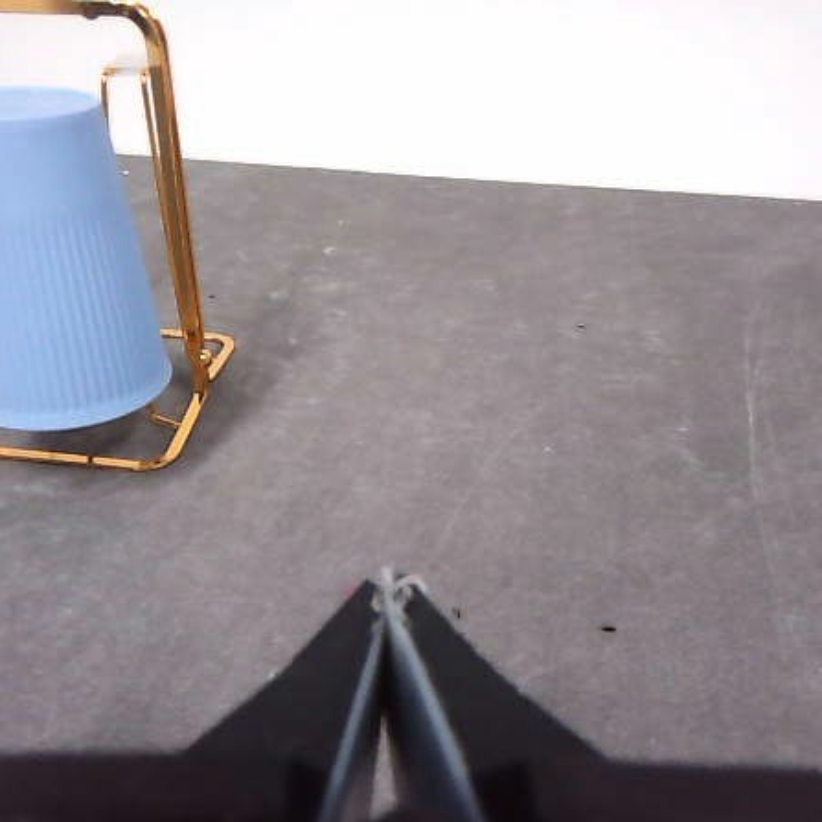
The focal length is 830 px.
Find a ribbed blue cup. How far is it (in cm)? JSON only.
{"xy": [56, 344], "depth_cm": 29.5}
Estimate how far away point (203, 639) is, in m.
0.279
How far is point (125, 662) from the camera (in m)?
0.270
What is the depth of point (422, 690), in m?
0.093
